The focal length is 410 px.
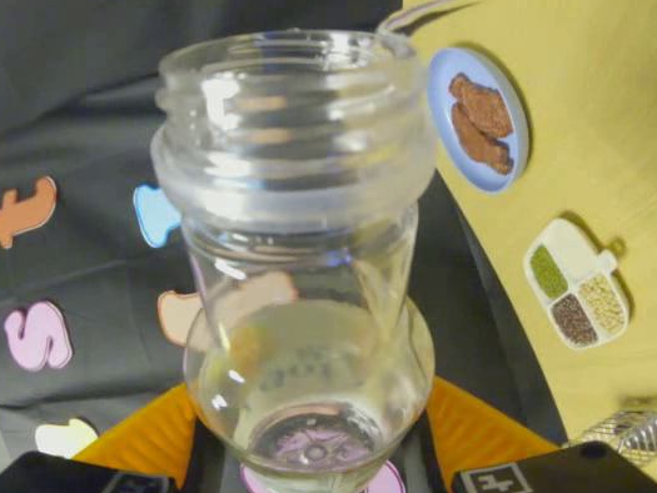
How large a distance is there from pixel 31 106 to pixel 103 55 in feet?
0.944

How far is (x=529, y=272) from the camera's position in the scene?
1.602ft

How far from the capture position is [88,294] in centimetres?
82.2

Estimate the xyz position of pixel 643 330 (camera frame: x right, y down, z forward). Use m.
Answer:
(0.307, 0.103, 0.307)

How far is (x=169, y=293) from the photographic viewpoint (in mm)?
807

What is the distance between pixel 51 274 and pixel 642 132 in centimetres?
111.4

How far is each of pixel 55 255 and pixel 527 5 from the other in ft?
3.500

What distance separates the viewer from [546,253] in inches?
17.17

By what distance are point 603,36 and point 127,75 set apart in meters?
0.951

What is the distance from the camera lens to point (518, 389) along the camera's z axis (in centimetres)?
70.6

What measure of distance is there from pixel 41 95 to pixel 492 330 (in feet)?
3.959

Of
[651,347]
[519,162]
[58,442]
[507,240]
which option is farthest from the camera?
[58,442]

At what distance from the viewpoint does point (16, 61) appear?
63.8cm

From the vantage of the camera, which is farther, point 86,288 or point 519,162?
point 86,288

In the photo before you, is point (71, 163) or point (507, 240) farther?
point (71, 163)

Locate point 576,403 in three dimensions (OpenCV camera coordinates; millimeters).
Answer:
(343, 259, 458)

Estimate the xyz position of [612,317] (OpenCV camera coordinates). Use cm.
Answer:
(28.9, 9.0, 34.2)

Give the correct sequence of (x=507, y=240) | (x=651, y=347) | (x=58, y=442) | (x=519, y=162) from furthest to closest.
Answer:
(x=58, y=442) → (x=507, y=240) → (x=519, y=162) → (x=651, y=347)

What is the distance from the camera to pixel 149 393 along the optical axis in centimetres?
77.2

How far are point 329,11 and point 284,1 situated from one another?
10.8 cm

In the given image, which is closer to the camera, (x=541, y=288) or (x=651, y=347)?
(x=651, y=347)

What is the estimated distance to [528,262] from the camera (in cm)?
48.3

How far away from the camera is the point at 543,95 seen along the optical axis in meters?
0.340
